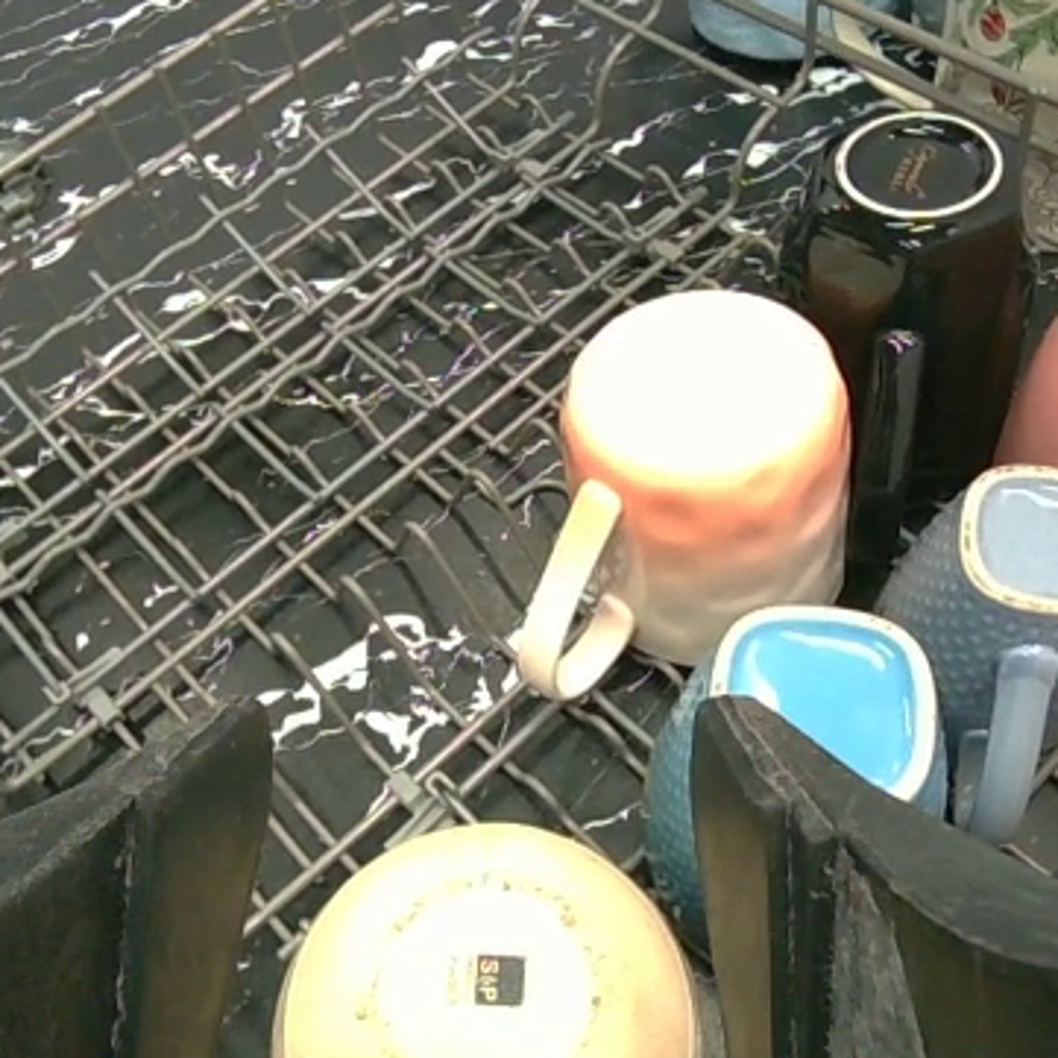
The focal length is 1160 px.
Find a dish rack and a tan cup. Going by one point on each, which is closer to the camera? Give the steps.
Dish rack: at (174, 426), depth ≈ 48.6 cm
Tan cup: at (487, 1021), depth ≈ 23.8 cm
Compare the depths: 23.8 < 48.6
Answer: tan cup
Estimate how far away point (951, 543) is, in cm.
29.7
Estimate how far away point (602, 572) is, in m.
0.352
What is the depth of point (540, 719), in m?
0.380
